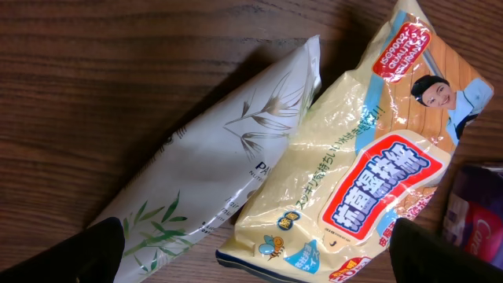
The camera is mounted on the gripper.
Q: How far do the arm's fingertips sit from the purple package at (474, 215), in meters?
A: approx. 0.221 m
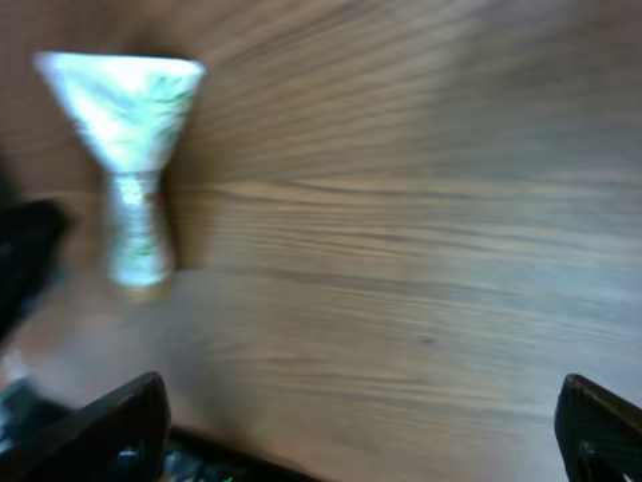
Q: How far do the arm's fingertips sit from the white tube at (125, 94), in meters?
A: approx. 0.234 m
